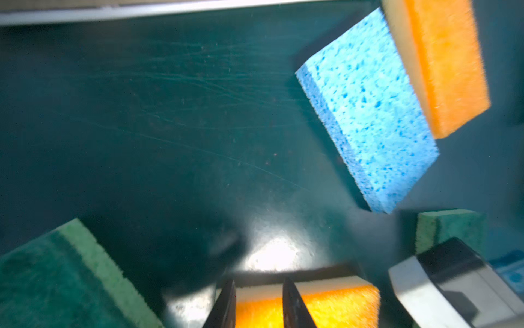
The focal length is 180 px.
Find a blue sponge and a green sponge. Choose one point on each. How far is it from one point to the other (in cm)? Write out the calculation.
Blue sponge: pixel (353, 80), depth ≈ 12.4 cm
Green sponge: pixel (64, 286), depth ≈ 7.2 cm
Difference in the image plane ≈ 17.3 cm
Depth difference = 12.4 - 7.2 = 5.2 cm
Straight-line distance = √(difference in the image plane² + depth difference²) = √(17.3² + 5.2²) = 18.1 cm
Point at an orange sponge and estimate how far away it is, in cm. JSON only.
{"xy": [432, 28], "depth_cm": 13.8}
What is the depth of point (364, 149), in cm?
12.9
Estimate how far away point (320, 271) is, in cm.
13.4
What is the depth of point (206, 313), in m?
0.109
